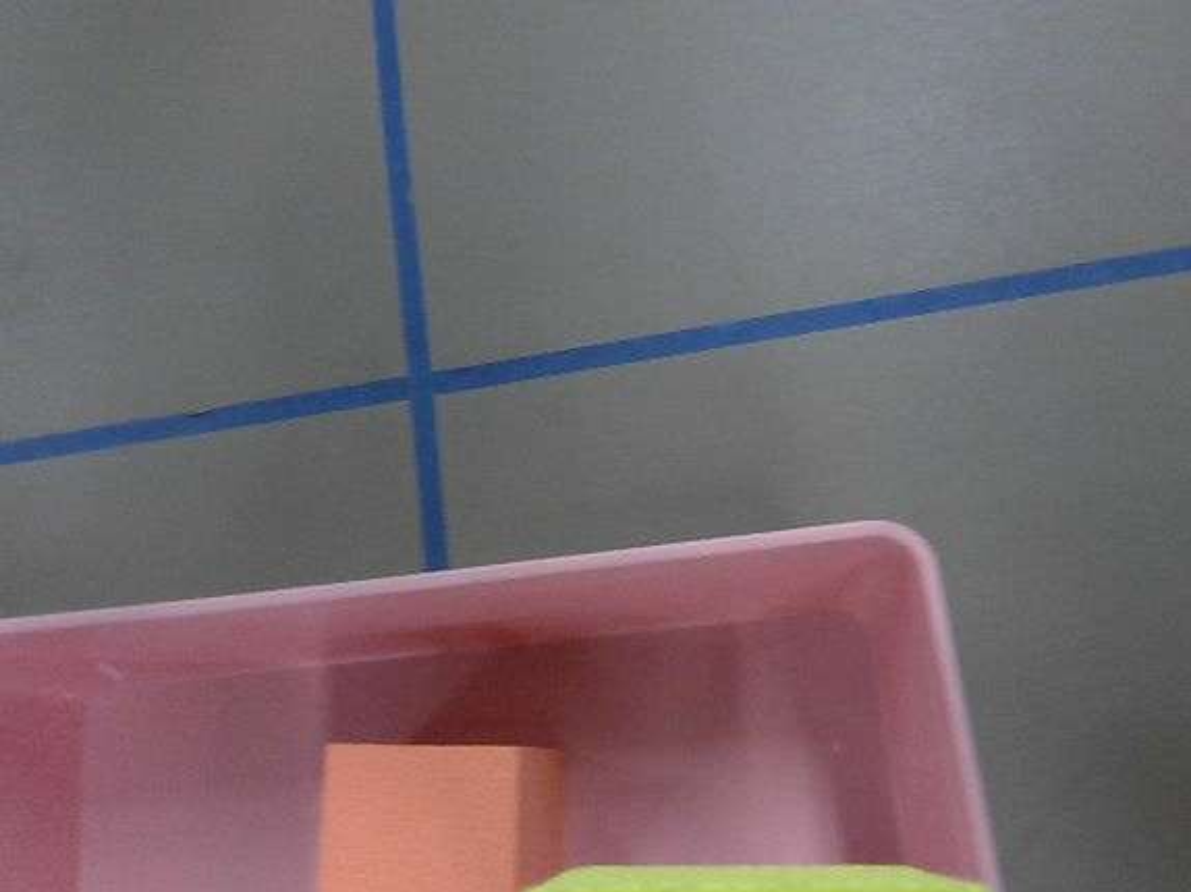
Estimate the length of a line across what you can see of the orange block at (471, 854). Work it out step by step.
Actual size ≈ 7.8 cm
Edges: (322, 849), (561, 858)
Size in pixels = √((561 − 322)² + (858 − 849)²) = 239 px
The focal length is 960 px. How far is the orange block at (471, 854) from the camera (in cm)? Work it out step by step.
Distance from the camera = focal length × actual size ÷ size in pixels = 960 × 7.8 ÷ 239 = 31.3 cm
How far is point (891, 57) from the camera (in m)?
0.399
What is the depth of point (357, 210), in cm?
41.4
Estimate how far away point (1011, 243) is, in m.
0.374
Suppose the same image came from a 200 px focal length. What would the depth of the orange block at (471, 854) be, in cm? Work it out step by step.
Distance from the camera = focal length × actual size ÷ size in pixels = 200 × 7.8 ÷ 239 = 6.5 cm
